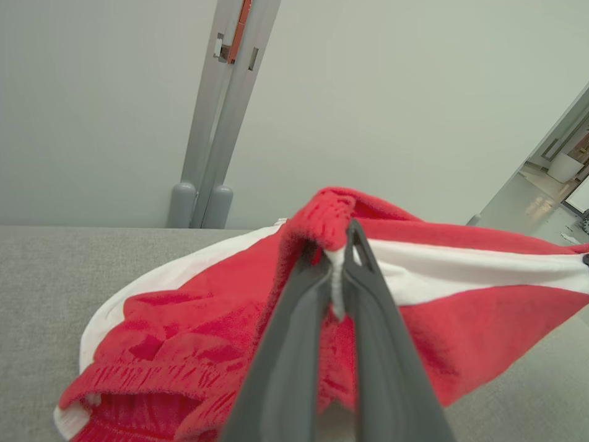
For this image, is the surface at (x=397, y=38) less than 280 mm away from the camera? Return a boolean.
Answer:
false
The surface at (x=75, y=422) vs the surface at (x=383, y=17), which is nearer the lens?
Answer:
the surface at (x=75, y=422)
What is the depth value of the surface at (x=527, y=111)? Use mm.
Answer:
about 772 mm
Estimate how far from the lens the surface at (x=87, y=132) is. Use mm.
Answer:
about 462 mm
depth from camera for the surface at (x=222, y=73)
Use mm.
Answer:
about 468 mm
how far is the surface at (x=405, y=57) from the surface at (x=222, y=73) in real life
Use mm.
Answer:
about 339 mm
